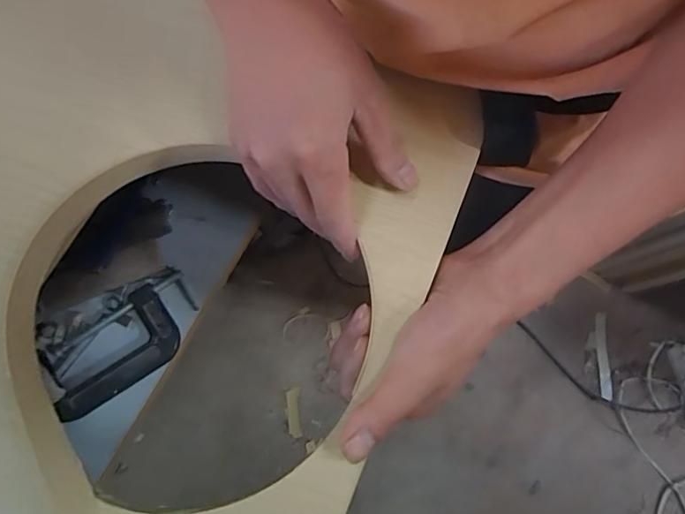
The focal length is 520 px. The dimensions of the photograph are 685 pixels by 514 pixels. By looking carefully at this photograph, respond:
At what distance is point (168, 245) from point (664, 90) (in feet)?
2.136

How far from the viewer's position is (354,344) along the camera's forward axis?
0.302m

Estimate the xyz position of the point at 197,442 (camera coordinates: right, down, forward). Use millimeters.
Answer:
(-316, 405, 1161)

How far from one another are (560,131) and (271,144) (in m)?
0.205

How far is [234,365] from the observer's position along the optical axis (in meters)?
1.214

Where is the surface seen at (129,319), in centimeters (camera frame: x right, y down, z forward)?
(-29.9, 8.8, 75.5)

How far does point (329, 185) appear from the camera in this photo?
28.0 cm

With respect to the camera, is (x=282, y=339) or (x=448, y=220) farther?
(x=282, y=339)

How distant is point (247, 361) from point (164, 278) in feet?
1.721

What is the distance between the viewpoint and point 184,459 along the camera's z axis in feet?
3.765

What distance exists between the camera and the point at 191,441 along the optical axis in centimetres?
115.9

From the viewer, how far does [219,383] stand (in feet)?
3.941

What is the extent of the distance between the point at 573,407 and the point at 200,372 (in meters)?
0.837

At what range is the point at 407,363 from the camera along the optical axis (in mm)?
277

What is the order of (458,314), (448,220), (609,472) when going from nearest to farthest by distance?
(458,314)
(448,220)
(609,472)

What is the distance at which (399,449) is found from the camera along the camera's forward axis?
3.689 feet

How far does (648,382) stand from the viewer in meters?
1.107

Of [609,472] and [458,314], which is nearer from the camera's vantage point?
[458,314]

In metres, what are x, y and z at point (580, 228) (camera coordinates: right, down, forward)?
(0.132, -0.016, 0.278)

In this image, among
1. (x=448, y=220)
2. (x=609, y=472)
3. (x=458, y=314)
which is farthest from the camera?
(x=609, y=472)

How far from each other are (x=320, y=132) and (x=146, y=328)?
0.554 meters

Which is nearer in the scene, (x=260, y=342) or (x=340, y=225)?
(x=340, y=225)

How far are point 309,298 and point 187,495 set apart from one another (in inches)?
19.48
